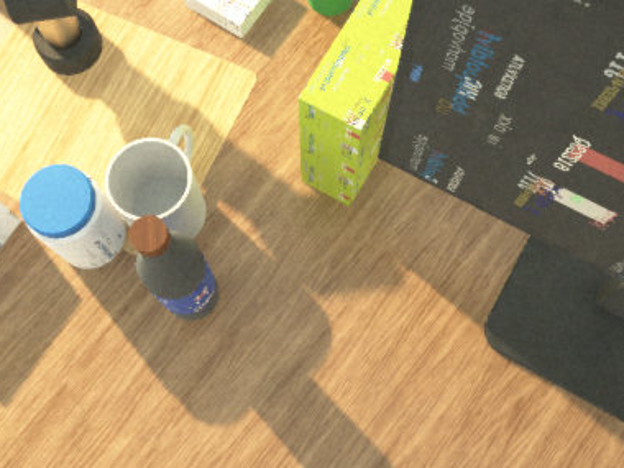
Of the pair the monitor at x=593, y=168 and the box at x=355, y=89, the one farther out is the box.
The camera sees point x=53, y=56 at a depth of 85.4 centimeters.
The distance from the box at x=355, y=89 to the monitor at x=593, y=168 is 20.4 centimeters.
